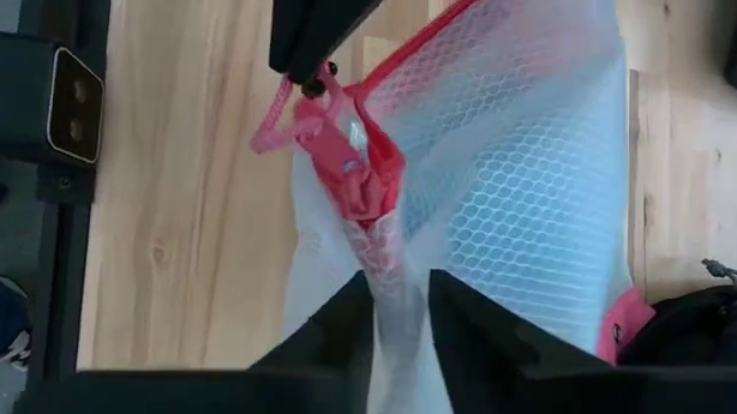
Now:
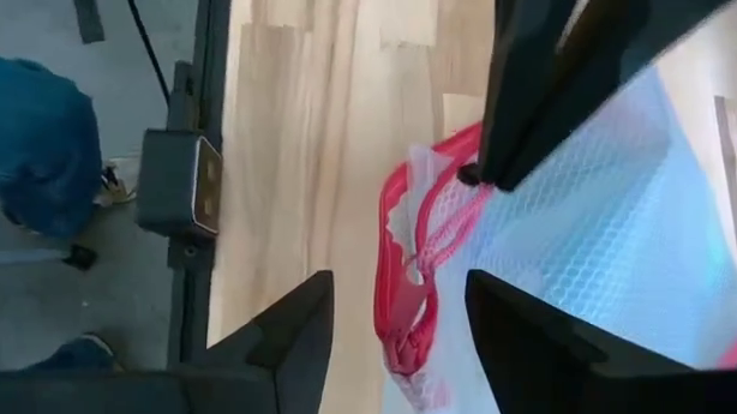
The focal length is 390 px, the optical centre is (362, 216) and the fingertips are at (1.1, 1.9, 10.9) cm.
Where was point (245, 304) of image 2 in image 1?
[129, 246]
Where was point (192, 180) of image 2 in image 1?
[47, 97]
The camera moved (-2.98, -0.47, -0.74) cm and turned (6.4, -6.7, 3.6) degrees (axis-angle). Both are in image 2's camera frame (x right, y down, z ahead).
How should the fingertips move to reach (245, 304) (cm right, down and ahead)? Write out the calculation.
In image 1: (129, 246)
Lens distortion: small
Corrected for the turn = (129, 246) rotated by (-6.4, 6.7, -3.6) degrees = (187, 300)
Disparity in x = 187 - 245 = -58 px
Pixels from centre = 187 - 362 = -175 px
Depth = (focal length * move right - pixels from centre * move ahead) / disparity = (390 * (-2.98) - (-175) * (-0.74)) / (-58) = (-1162.2 - 129.5) / (-58) = -1291.7 / (-58) = 22.3 cm
Right of the camera = (x - centre x) * depth / focal length = (245 - 362) * 22.3 / 390 = -6.7 cm
Down from the camera = (y - centre y) * depth / focal length = (304 - 216) * 22.3 / 390 = 5.0 cm
Offset = (right, down, depth) - fingertips = (-6.7, 5.0, 22.3) - (1.1, 1.9, 10.9) = (-7.8, 3.1, 11.4) cm
Is that point where the fingertips would close? no
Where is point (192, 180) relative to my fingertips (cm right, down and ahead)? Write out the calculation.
In image 1: (47, 97)
Lens distortion: small
Corrected for the turn = (47, 97) rotated by (-6.4, 6.7, -3.6) degrees = (118, 167)
Disparity in x = 118 - 192 = -74 px
Pixels from centre = 118 - 362 = -244 px
Depth = (focal length * move right - pixels from centre * move ahead) / disparity = (390 * (-2.98) - (-244) * (-0.74)) / (-74) = (-1162.2 - 180.56) / (-74) = -1342.76 / (-74) = 18.1 cm
Right of the camera = (x - centre x) * depth / focal length = (192 - 362) * 18.1 / 390 = -7.9 cm
Down from the camera = (y - centre y) * depth / focal length = (180 - 216) * 18.1 / 390 = -1.7 cm
Offset = (right, down, depth) - fingertips = (-7.9, -1.7, 18.1) - (1.1, 1.9, 10.9) = (-9.0, -3.6, 7.2) cm
Is that point where the fingertips would close? no
